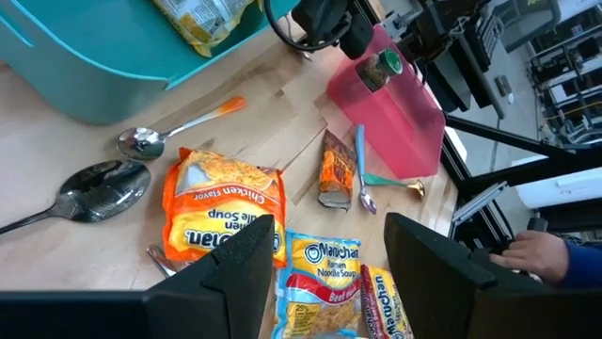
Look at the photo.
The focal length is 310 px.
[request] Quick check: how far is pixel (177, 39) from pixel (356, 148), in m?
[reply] My estimate is 0.308 metres.
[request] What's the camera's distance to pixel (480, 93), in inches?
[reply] About 41.1 inches.
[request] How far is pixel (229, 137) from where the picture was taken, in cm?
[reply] It's 35.8 centimetres away.
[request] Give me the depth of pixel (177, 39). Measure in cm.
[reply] Close to 34.4 centimetres.
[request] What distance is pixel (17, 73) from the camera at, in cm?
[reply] It's about 24.2 centimetres away.
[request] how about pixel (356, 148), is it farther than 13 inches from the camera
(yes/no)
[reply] yes
